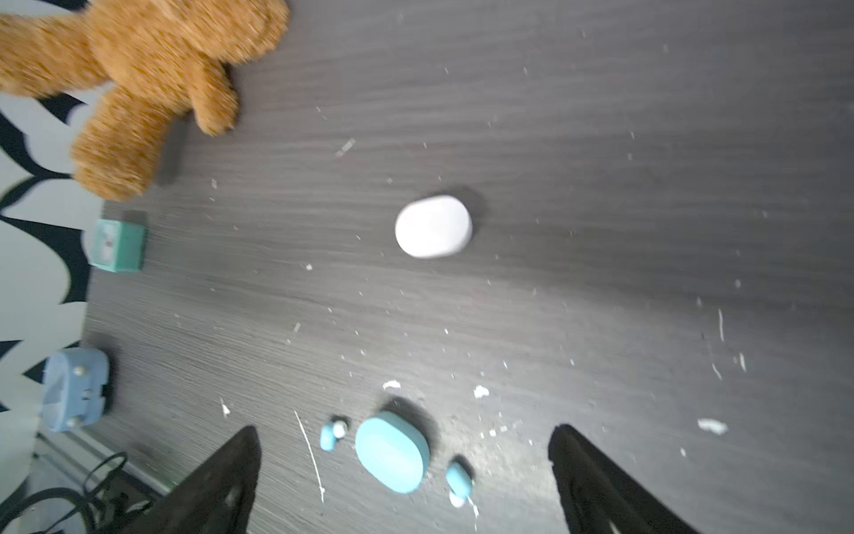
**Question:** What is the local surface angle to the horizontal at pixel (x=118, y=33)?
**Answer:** ~35 deg

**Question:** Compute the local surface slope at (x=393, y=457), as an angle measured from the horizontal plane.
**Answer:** ~3 deg

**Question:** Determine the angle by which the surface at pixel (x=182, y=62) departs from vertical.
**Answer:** ~35 deg

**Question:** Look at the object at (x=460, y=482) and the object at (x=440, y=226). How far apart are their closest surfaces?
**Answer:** ~14.6 cm

